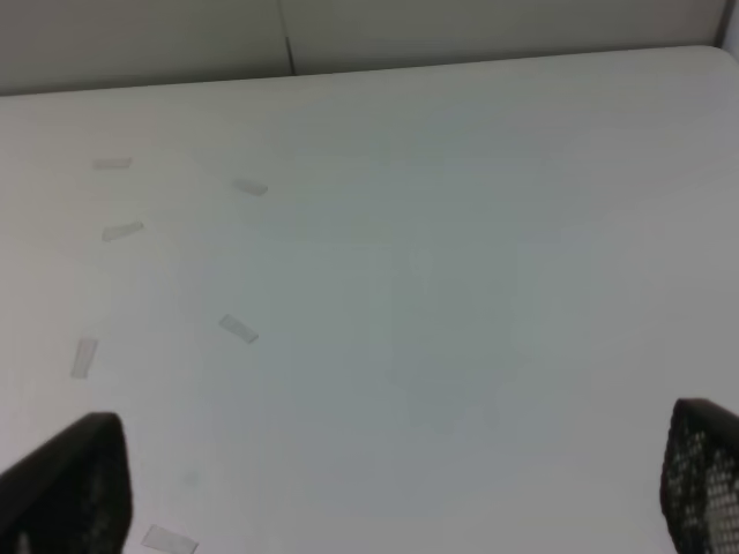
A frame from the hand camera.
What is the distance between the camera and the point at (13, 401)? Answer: Close to 0.45 m.
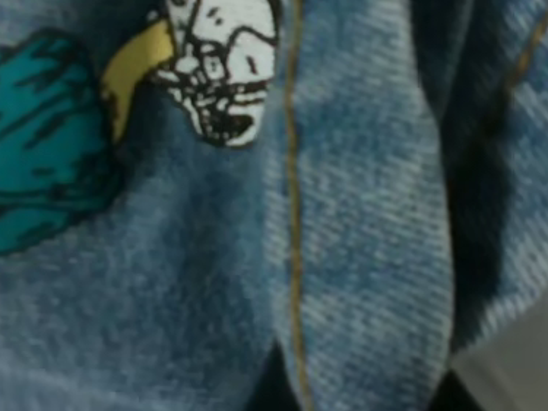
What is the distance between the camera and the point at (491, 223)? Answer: Close to 0.10 m.
